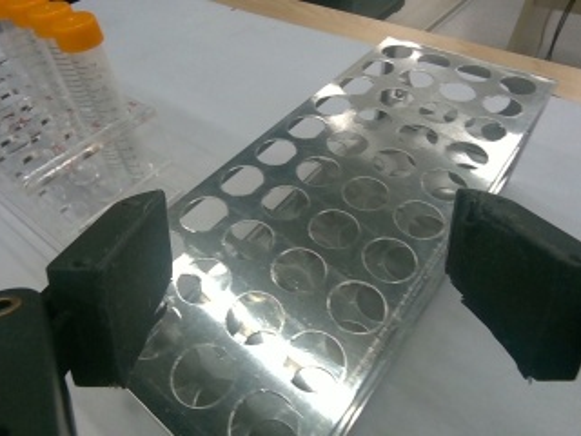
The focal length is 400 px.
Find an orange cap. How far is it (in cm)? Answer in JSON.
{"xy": [77, 31], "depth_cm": 17.6}
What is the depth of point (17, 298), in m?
0.067
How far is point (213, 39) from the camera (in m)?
0.429
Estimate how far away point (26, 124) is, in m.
0.222
